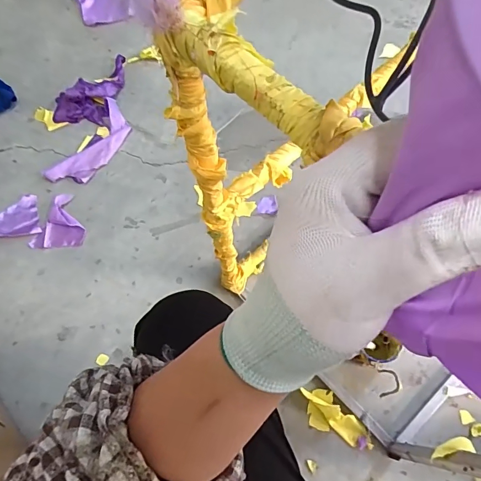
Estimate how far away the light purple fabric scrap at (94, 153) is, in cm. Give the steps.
Edges: (116, 103), (51, 181)
Physical size ≈ 28.8 cm
Apparent size = √((116 − 51)² + (181 − 103)²) = 102 px
Focal length ≈ 400 px
Depth = focal length × physical size / apparent size = 400 × 28.8 / 102 = 112.9 cm
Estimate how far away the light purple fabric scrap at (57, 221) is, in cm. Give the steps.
Edges: (28, 243), (82, 242)
Physical size ≈ 13.8 cm
Apparent size = √((82 − 28)² + (243 − 242)²) = 54 px
Depth = focal length × physical size / apparent size = 400 × 13.8 / 54 = 102.2 cm
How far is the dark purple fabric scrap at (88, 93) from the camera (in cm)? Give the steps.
Edges: (53, 121), (124, 57)
Physical size ≈ 28.4 cm
Apparent size = √((124 − 53)² + (121 − 57)²) = 96 px
Depth = focal length × physical size / apparent size = 400 × 28.4 / 96 = 118.3 cm
